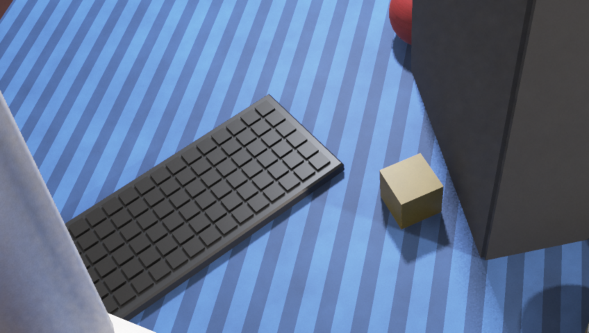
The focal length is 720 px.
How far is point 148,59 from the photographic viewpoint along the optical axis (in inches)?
34.01

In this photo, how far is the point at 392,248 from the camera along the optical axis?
2.207 ft

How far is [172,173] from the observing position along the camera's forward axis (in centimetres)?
73.5

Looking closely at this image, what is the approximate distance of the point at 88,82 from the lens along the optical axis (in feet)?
2.795

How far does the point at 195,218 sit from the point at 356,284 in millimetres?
168

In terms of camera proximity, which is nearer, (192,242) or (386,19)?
(192,242)

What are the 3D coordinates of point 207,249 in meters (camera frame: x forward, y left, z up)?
(0.679, 0.082, -0.078)

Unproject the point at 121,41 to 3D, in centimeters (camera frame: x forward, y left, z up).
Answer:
(88.8, 21.3, 15.4)

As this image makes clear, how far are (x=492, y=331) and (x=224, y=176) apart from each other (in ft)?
0.970

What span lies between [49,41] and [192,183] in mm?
324

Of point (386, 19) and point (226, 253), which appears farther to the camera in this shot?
point (386, 19)

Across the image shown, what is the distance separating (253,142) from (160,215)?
0.122 metres

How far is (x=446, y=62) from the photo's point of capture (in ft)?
2.082

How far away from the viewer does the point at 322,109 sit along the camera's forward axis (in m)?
0.784

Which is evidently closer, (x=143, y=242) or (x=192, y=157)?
(x=143, y=242)

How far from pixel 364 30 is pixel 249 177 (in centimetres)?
25.0

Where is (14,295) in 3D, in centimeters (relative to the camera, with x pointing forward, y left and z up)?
(31.0, 12.1, -5.6)

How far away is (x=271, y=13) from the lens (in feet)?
2.908

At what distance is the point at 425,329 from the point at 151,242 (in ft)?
0.882

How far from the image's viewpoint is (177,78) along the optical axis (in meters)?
0.839

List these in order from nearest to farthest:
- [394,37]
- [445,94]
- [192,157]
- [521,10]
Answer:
[521,10], [445,94], [192,157], [394,37]

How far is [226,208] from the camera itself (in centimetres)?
70.4

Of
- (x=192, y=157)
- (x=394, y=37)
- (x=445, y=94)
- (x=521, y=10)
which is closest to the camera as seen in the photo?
(x=521, y=10)
